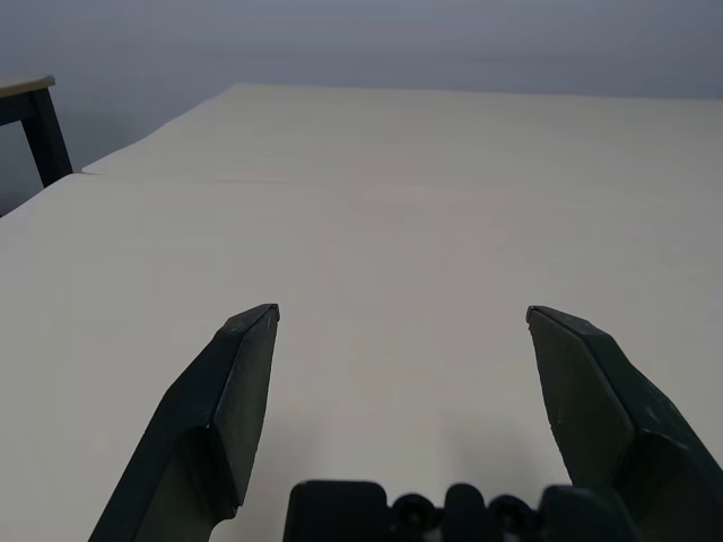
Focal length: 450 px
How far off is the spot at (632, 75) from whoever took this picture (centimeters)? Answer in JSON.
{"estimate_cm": 80.9}
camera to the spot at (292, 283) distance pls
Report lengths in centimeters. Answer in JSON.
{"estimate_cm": 25.6}
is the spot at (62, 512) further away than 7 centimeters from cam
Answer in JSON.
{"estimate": true}
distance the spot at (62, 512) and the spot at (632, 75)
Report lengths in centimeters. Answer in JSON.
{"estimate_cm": 99.6}
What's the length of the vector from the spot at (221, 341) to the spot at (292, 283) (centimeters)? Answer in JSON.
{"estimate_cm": 16.1}
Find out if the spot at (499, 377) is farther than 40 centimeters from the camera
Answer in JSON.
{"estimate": false}
